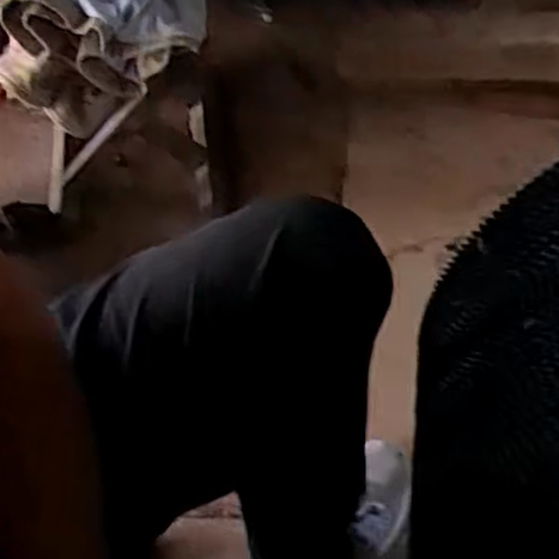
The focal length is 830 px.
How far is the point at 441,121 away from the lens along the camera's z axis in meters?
1.227

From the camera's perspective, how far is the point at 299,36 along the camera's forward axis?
1.318 meters

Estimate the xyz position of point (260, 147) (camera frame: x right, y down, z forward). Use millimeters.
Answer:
(-34, -237, 1483)

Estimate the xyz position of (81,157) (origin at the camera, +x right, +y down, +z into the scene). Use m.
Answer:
(-0.271, -0.168, 1.127)

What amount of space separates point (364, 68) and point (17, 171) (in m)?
0.557

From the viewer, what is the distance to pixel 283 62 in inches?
54.46

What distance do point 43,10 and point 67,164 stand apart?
0.342 meters

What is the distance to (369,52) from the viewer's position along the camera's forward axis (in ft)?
4.028

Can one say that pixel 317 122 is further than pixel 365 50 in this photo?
Yes

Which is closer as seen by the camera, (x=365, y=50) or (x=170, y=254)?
(x=170, y=254)

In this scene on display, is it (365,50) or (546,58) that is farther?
(365,50)

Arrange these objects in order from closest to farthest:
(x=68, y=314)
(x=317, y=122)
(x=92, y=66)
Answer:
(x=68, y=314)
(x=92, y=66)
(x=317, y=122)

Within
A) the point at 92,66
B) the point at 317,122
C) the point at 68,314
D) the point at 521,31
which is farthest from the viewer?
the point at 317,122

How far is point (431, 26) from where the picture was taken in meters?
1.115

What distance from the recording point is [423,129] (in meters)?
1.246

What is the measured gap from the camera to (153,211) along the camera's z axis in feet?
3.821

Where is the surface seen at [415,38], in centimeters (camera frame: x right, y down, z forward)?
(19.0, -33.5, 114.1)

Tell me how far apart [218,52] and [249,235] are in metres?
0.966

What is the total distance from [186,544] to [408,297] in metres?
0.416

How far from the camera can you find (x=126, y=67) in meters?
0.889

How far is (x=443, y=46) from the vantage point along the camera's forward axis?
3.695 ft

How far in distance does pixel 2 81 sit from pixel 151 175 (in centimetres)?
30.8

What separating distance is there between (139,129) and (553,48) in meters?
0.557
